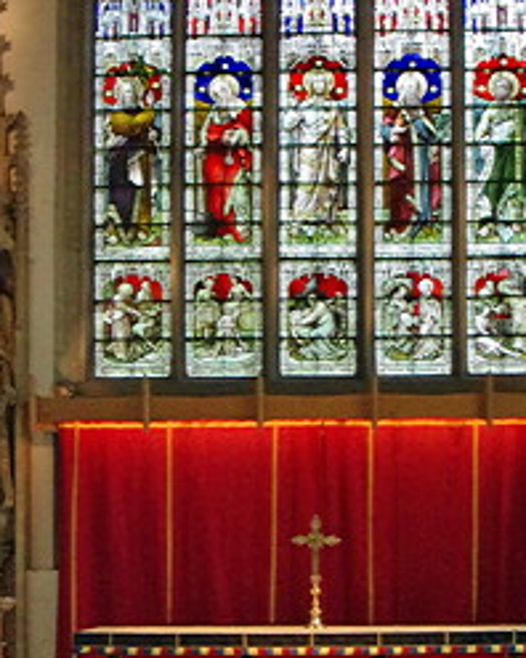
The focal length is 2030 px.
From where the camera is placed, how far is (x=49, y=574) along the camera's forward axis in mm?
12827

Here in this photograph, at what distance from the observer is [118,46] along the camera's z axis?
1357cm

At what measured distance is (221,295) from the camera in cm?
1331

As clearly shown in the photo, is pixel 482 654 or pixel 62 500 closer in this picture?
pixel 482 654

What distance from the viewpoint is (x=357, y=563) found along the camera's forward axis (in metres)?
12.7

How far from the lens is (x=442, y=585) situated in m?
12.7

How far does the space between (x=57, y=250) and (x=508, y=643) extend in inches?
160

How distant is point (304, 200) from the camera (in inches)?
527

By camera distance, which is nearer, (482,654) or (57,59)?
(482,654)

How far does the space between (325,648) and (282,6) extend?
4745 mm

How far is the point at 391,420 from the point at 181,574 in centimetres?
164

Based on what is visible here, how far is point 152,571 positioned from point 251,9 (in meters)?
3.80

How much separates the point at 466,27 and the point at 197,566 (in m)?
3.97

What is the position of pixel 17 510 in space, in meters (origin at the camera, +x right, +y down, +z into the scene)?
(-1.54, 1.14, 12.79)

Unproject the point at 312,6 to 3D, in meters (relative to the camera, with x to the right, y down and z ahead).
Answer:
(0.33, -2.15, 13.58)

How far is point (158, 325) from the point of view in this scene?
1330cm

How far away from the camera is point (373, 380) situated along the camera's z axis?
41.8ft

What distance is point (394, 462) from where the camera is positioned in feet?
41.9

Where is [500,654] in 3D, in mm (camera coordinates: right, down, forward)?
(1276, 1746, 10844)

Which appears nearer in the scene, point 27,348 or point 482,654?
point 482,654

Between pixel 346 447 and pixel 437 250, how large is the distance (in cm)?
148
